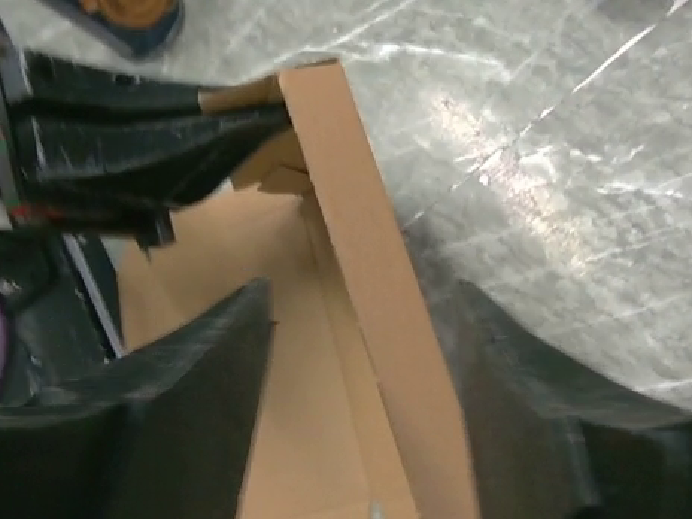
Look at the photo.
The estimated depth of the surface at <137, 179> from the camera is 10.0 inches.
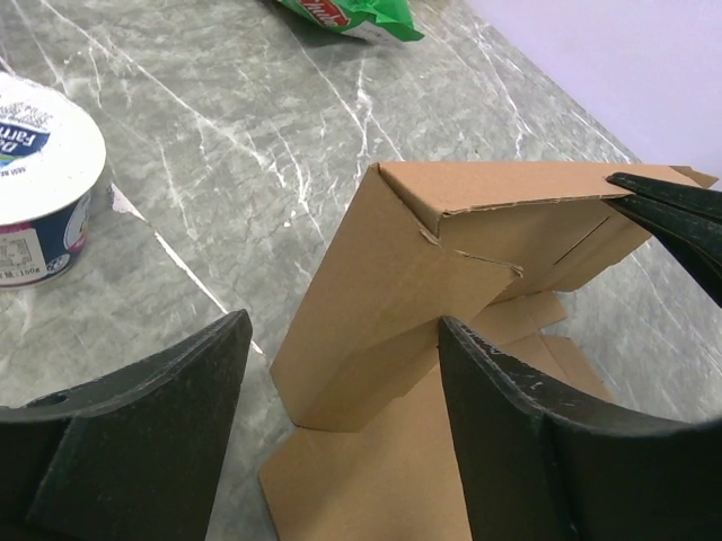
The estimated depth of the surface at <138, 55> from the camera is 11.7 inches.
